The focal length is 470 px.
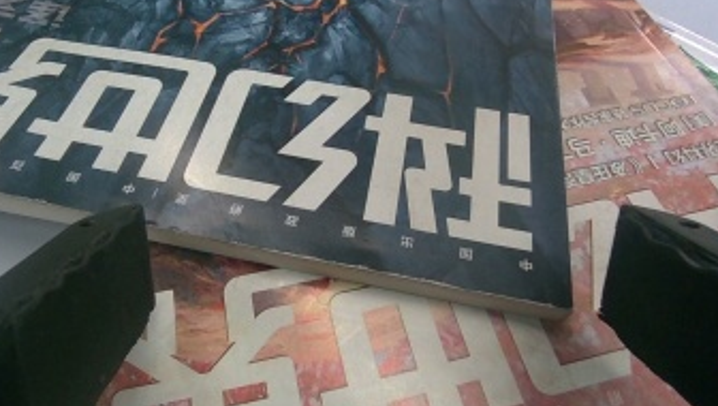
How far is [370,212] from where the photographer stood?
0.108 metres

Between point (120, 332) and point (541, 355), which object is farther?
point (541, 355)

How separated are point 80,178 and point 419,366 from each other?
0.292ft

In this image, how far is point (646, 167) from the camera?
0.423ft

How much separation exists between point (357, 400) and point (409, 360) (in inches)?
0.54

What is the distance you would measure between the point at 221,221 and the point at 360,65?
0.060 m

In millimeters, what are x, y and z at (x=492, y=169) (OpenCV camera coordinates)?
(33, -8, 116)

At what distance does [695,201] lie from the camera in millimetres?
124

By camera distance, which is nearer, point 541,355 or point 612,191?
point 541,355

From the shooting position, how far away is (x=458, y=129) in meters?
0.122

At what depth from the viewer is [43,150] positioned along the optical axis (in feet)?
0.360

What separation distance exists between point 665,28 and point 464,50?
0.087 meters

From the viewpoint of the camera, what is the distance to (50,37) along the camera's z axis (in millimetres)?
129

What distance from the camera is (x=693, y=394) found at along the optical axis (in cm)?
7.0

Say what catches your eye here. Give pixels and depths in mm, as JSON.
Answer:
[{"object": "red magazine", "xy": [654, 150], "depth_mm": 132}]

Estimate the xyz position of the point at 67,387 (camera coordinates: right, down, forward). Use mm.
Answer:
(-39, 25, 60)

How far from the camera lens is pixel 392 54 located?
0.439 ft

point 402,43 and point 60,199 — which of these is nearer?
point 60,199
